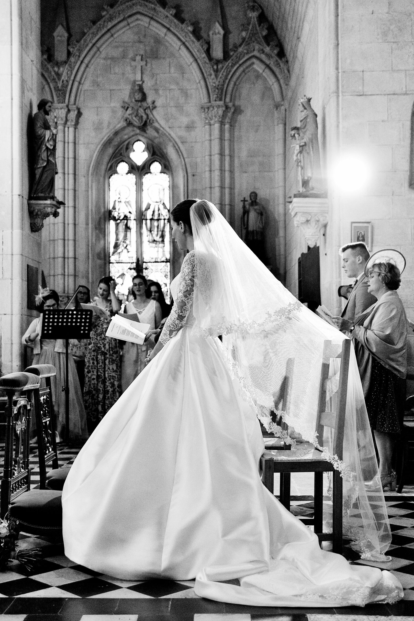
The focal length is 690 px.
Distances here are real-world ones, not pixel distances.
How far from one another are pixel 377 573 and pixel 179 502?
0.92 m

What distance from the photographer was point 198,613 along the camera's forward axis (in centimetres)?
269

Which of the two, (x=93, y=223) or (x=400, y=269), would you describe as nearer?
(x=400, y=269)

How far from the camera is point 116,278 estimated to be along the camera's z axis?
46.5ft

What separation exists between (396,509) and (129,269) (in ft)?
34.1

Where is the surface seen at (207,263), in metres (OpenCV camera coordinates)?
(0.00, -0.24, 3.59)

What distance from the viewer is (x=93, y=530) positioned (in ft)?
10.5

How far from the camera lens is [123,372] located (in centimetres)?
781

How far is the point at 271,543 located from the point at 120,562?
696 millimetres

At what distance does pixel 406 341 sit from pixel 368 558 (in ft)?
6.53

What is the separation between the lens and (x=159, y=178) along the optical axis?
48.1 feet

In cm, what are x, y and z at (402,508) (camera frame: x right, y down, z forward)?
(128, 129, 452)

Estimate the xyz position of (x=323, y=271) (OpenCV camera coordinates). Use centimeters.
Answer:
(155, -52, 912)

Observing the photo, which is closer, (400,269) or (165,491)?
(165,491)

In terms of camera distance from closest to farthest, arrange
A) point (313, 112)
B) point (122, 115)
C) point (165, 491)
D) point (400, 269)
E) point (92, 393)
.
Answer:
point (165, 491) → point (400, 269) → point (92, 393) → point (313, 112) → point (122, 115)

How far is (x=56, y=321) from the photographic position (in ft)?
22.5

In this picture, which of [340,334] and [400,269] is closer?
[340,334]

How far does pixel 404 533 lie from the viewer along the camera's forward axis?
3916mm

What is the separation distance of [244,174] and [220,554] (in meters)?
11.7

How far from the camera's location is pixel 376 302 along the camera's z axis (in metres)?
5.16

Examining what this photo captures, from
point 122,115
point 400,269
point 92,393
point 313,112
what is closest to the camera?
point 400,269

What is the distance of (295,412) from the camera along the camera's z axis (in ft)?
11.7

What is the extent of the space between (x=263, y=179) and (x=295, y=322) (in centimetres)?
1087
